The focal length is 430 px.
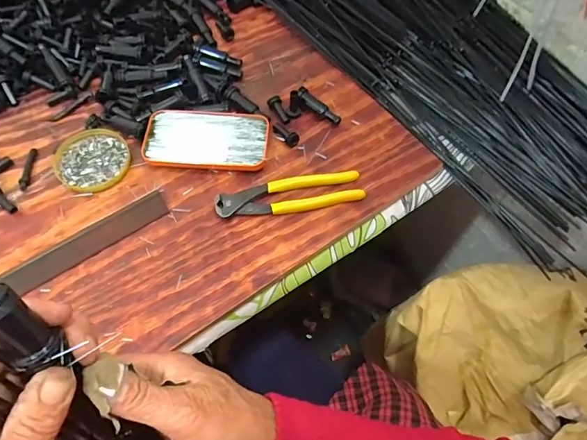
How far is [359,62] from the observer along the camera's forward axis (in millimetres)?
598

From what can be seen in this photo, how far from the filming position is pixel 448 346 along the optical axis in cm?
69.4

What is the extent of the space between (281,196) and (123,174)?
0.189 meters

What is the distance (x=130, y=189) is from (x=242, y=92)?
19.5cm

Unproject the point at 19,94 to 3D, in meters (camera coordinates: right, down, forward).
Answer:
(-0.356, -0.163, 0.559)

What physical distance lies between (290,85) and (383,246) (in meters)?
0.761

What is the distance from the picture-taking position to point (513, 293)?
2.069 feet

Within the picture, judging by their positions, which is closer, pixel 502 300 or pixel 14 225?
pixel 14 225

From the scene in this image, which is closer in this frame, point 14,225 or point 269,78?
point 14,225

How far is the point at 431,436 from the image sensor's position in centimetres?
30.1

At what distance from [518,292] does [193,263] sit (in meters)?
0.471

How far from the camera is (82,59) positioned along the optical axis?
0.584 meters

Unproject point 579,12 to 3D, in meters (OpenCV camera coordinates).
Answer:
(0.345, -0.252, 0.523)

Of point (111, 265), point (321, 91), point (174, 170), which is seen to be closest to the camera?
point (111, 265)

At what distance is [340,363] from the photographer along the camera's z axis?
1.130 meters

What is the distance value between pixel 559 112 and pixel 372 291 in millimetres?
772

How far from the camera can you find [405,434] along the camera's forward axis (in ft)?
0.966

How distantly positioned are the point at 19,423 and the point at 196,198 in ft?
1.032

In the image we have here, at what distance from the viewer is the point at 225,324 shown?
0.453 m

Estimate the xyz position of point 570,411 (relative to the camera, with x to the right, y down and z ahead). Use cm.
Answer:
(39.6, 27.3, 61.8)

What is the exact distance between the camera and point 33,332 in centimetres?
21.1

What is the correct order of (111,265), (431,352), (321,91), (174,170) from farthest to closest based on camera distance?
(431,352) → (321,91) → (174,170) → (111,265)

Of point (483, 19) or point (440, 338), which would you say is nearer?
point (483, 19)
